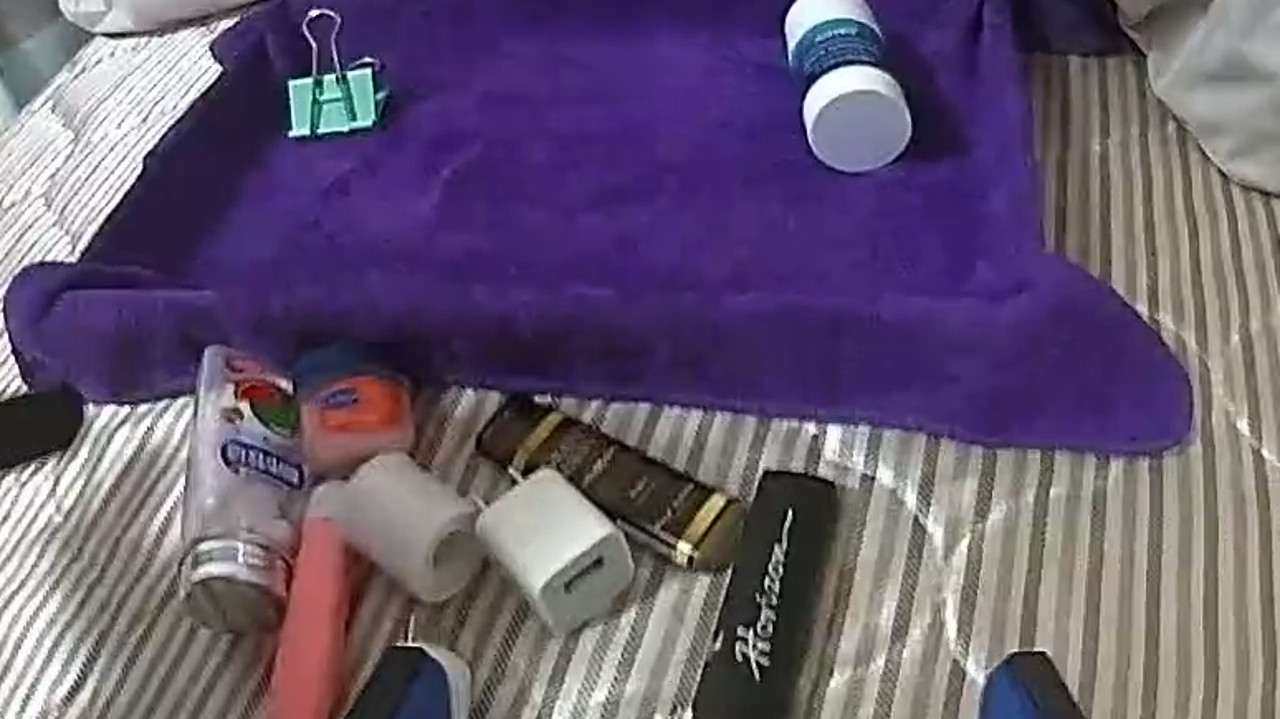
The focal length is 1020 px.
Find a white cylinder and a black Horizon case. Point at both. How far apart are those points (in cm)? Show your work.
White cylinder: pixel (414, 519), depth ≈ 24.9 cm
Black Horizon case: pixel (768, 612), depth ≈ 24.1 cm
Gap in the image plane ≈ 9.1 cm
Depth gap = 24.9 - 24.1 = 0.8 cm
Total distance = √(gap in the image plane² + depth gap²) = √(9.1² + 0.8²) = 9.1 cm
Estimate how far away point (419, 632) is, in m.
0.26
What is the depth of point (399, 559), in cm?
24.8
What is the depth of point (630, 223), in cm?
34.4
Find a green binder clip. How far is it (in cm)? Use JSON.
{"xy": [329, 98], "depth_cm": 39.8}
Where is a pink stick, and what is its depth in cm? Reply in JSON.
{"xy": [321, 620], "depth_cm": 25.0}
